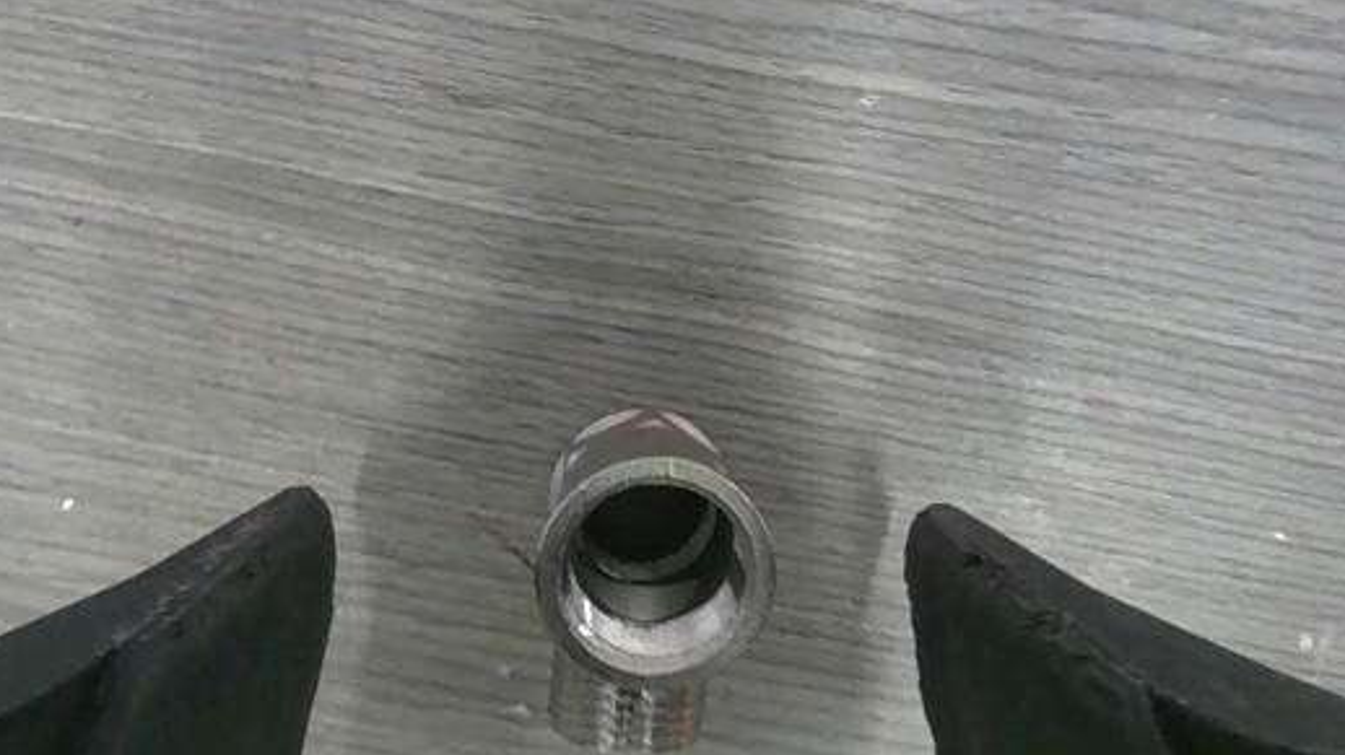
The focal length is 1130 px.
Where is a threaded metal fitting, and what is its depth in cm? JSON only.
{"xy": [658, 556], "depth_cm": 15.3}
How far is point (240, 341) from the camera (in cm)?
15.9
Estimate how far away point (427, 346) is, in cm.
16.0
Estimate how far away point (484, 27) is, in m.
0.155
